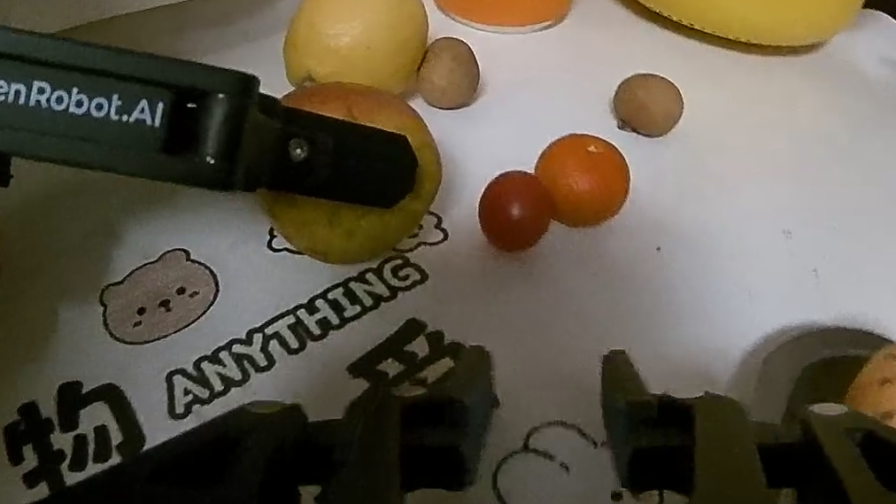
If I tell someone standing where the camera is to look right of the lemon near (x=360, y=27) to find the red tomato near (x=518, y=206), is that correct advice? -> yes
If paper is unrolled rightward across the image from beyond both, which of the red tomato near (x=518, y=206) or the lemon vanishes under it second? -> the red tomato
